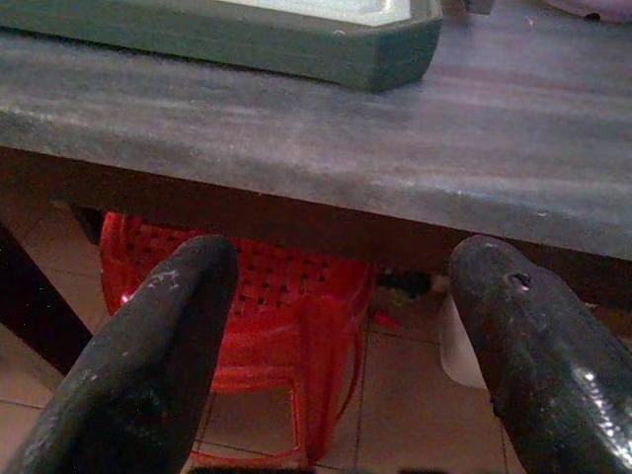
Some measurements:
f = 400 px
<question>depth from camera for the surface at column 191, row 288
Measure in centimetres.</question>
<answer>Maybe 7.1 centimetres.</answer>
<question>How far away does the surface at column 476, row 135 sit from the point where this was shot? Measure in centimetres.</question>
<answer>Somewhere near 14.6 centimetres.</answer>
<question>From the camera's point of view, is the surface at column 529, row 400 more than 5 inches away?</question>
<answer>no</answer>
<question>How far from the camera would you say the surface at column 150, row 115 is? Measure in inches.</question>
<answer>Maybe 5.4 inches.</answer>
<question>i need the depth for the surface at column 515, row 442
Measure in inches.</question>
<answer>The depth is 2.8 inches.</answer>
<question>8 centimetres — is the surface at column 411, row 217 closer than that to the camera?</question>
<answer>no</answer>
